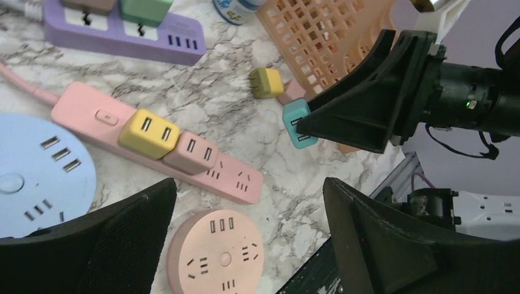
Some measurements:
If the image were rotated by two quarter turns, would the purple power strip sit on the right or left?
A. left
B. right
B
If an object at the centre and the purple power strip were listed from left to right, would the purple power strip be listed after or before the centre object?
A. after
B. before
B
